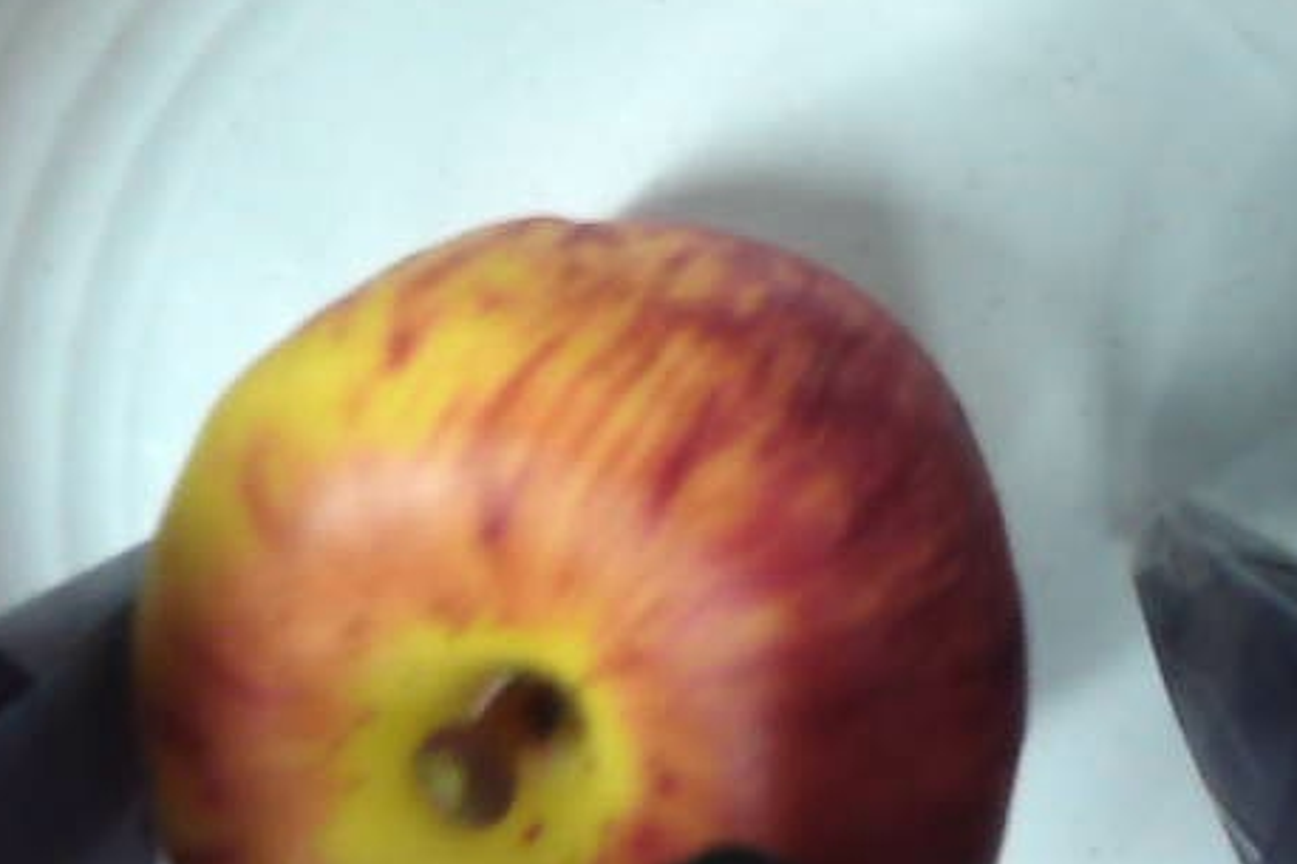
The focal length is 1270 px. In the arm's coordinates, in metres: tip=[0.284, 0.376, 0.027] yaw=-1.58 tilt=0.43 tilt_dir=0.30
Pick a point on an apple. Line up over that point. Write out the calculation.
Apple: pixel (590, 593)
Going straight down, the gripper lands at: (709, 523)
Error right in the picture ≈ 0.000 m
Error up in the picture ≈ 0.005 m (measured in the arm's xy plane; from this camera angle, the point appears below the landing spot)
Picture right, in the arm's axes = (cos(yaw), sin(yaw)) = (cos(-1.58), sin(-1.58)) = (-0.009, -1.000)
Picture up, in the arm's axes = (-sin(yaw), cos(yaw)) = (1.000, -0.009)
Move = error right × picture right + error up × picture up = 0.000 × (-0.009, -1.000) + 0.005 × (1.000, -0.009) = (0.005, 0.000) m
New position = tip + move = (0.284, 0.376) + (0.005, 0.000) = (0.289, 0.376) m
Length of the move = √(0.005² + 0.000²) = 0.005 m
Lined up to begin with (within 0.02 m)? 0.005 < 0.02, so yes
